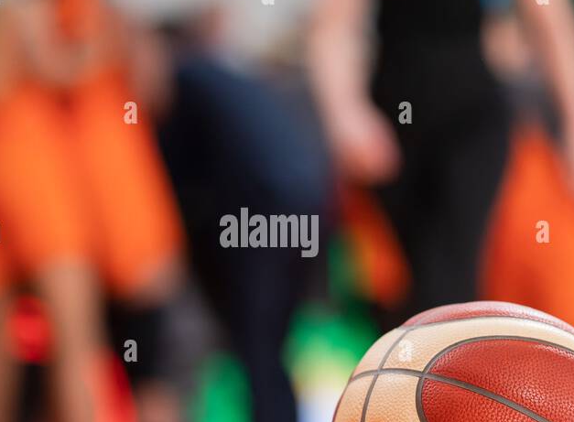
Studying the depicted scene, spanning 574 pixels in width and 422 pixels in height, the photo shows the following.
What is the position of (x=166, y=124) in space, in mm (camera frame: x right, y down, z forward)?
(-461, -328, 9805)

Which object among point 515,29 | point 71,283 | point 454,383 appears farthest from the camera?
point 515,29

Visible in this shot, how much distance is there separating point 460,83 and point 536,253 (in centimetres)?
314

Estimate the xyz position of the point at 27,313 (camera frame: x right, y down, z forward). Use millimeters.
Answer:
(-938, 371, 9276)

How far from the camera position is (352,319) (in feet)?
35.1

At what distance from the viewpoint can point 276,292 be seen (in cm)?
832

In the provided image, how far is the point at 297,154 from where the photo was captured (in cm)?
909

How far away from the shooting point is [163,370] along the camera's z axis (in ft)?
31.0

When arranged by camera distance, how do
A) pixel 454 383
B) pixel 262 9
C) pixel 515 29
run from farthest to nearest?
pixel 262 9, pixel 515 29, pixel 454 383

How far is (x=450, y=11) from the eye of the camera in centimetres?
682

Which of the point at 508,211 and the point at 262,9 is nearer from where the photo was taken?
the point at 508,211

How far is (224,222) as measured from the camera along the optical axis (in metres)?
9.16

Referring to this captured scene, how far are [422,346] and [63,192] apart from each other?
554cm

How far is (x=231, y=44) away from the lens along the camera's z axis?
11380 mm

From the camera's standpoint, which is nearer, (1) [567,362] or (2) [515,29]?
(1) [567,362]

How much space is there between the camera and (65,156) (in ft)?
30.8

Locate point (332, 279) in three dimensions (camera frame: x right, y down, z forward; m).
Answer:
(0.19, 0.29, 10.66)

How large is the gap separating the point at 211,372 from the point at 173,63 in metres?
1.24

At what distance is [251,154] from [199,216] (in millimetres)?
724

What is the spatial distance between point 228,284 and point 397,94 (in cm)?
225

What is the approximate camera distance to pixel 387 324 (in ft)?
24.2

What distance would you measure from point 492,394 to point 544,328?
0.87 ft

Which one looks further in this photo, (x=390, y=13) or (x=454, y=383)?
(x=390, y=13)
